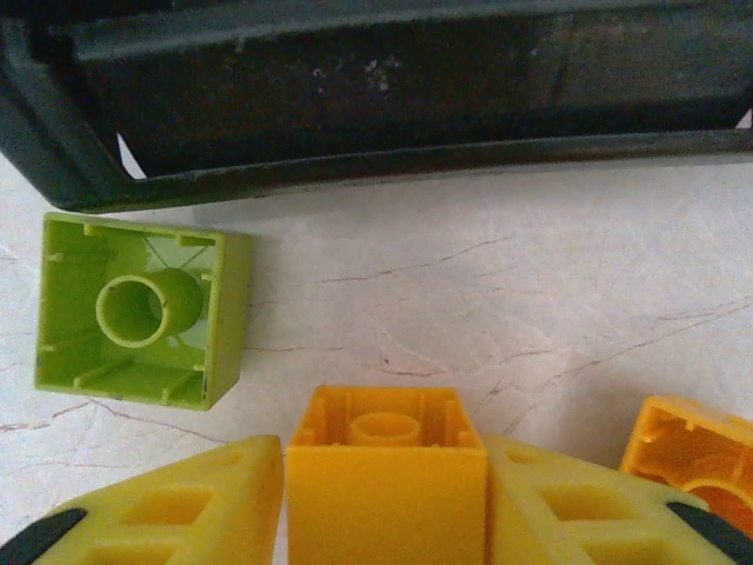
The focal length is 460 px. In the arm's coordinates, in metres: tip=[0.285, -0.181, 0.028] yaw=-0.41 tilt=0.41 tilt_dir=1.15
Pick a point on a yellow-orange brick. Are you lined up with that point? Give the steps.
Yellow-orange brick: at (387, 507)
Where the gripper would land: (373, 458)
Offset right in the picture ≈ 0.001 m
Offset up in the picture ≈ 0.002 m
Picture right, in the arm's axes = (cos(yaw), sin(yaw)) = (cos(-0.41), sin(-0.41)) = (0.917, -0.399)
Picture up, in the arm's axes = (-sin(yaw), cos(yaw)) = (0.399, 0.917)
Move = offset right * picture right + offset up * picture up = 0.001 * (0.917, -0.399) + 0.002 * (0.399, 0.917) = (0.002, 0.001) m
Goal = tip + move = (0.285, -0.181) + (0.002, 0.001) = (0.287, -0.180) m
Distance to move = sqrt(0.002^2 + 0.001^2) = 0.002 m
Lined up (within 0.02 m)? 0.002 < 0.02, so yes
